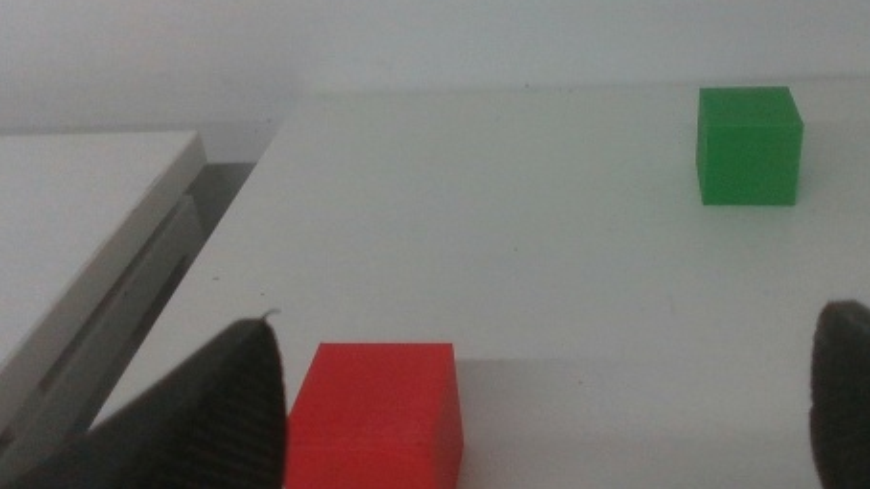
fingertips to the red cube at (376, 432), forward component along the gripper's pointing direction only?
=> ~12.8cm
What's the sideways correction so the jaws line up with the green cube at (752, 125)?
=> 12.1cm to the right
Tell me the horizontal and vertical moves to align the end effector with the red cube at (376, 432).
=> 5.1cm to the left, 11.7cm down
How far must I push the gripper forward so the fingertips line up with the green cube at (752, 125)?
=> ~33.4cm
